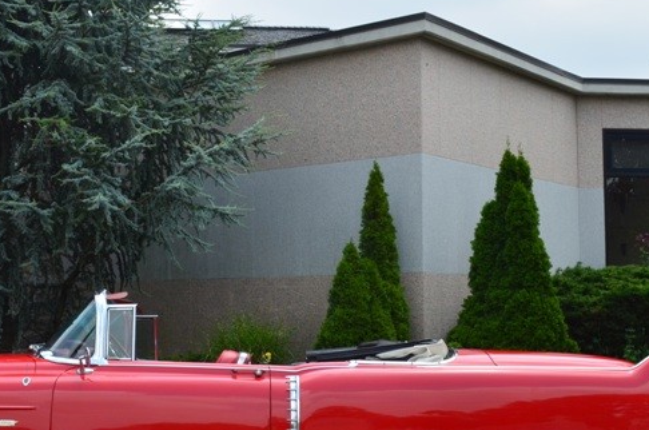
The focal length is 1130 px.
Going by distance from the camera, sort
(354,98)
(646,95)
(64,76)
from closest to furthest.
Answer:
(64,76)
(354,98)
(646,95)

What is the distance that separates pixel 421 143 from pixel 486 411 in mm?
7129

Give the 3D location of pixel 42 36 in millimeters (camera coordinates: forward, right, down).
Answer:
(11784, -2986, -1889)

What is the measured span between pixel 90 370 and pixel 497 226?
7.31m

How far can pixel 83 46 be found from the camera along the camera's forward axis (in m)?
11.6

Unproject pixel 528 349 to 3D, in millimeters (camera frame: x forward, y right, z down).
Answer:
(12156, 2154, 1425)

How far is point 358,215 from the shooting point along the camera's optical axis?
1376 cm

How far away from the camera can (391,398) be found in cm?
638

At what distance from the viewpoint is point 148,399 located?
6.23m

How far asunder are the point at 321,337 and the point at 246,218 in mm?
2814

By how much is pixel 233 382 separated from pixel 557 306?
699cm

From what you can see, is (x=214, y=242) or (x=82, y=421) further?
(x=214, y=242)

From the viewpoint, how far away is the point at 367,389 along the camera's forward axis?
6.39 meters

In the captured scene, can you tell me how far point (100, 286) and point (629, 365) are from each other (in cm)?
738

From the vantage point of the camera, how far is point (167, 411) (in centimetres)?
620

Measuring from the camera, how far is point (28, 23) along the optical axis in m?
11.4

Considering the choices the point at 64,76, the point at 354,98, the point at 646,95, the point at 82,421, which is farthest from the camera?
the point at 646,95

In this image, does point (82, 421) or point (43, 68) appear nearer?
point (82, 421)

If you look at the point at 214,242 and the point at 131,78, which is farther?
the point at 214,242

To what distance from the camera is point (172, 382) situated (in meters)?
6.30

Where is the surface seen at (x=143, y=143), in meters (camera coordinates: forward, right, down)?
(11.57, -1.87, -0.74)

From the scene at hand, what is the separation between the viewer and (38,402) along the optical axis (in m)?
6.21

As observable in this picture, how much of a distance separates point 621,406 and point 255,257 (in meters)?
8.51
